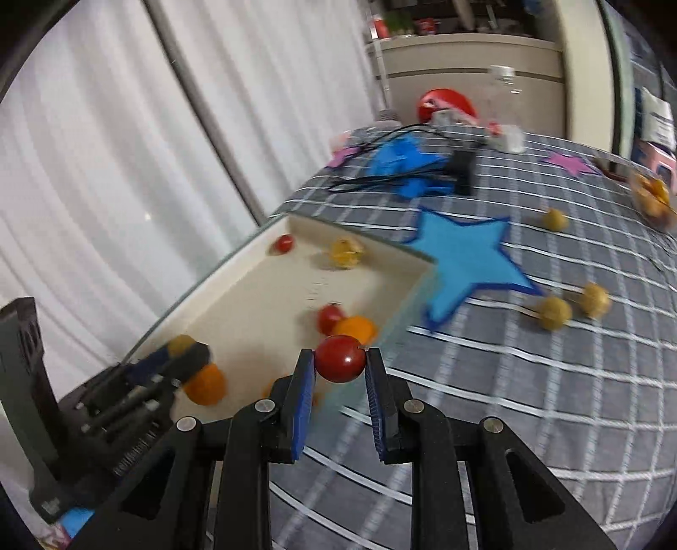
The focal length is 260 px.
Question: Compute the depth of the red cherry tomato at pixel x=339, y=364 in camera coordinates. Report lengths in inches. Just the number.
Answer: 4.3

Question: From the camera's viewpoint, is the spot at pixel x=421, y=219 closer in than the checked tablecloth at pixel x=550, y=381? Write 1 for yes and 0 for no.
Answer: 0

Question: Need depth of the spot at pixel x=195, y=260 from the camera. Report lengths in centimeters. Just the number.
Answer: 60.5

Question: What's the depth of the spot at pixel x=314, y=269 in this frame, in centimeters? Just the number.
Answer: 26.9

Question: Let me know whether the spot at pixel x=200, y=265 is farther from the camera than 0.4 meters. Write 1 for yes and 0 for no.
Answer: 1

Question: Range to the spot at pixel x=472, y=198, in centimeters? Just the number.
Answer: 28.1

